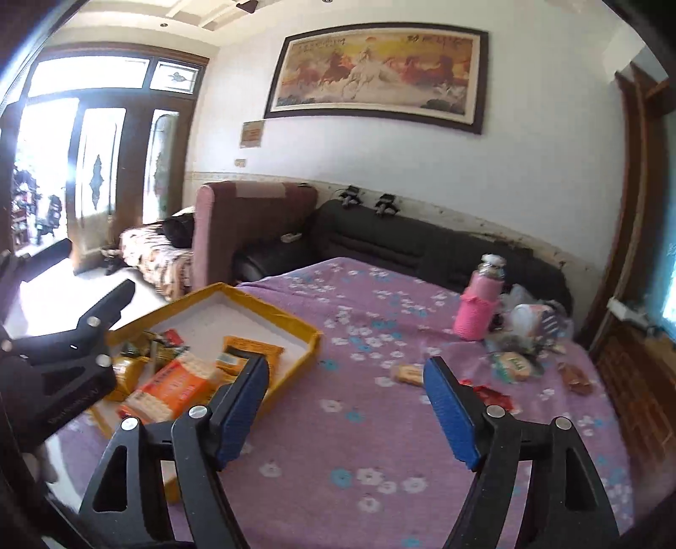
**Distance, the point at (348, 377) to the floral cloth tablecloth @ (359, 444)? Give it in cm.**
12 cm

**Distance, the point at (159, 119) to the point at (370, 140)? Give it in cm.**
253 cm

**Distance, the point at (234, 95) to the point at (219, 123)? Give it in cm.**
38 cm

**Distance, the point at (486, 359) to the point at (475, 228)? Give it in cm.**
140 cm

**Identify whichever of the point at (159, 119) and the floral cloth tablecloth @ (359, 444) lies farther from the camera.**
the point at (159, 119)

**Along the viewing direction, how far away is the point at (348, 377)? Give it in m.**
0.37 m

